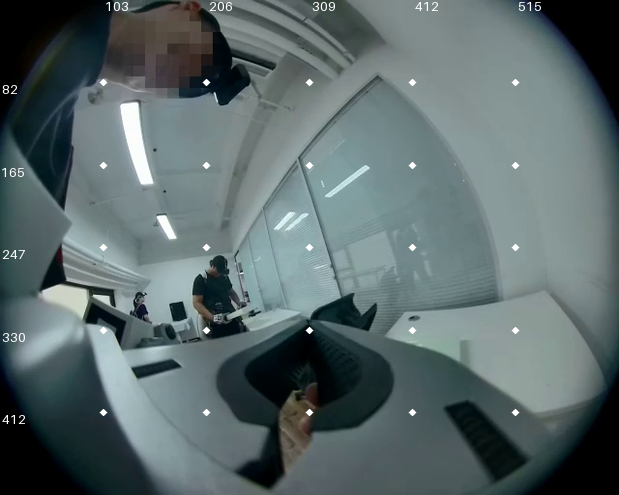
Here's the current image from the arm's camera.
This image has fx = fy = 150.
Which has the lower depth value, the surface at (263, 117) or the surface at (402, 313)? The surface at (402, 313)
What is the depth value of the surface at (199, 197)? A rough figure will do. 2.9 meters
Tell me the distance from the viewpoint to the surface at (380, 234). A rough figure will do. 0.9 meters
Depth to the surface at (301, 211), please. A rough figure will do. 1.5 meters
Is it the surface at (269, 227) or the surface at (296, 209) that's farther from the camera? The surface at (269, 227)
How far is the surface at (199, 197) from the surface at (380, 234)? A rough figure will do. 3.8 meters
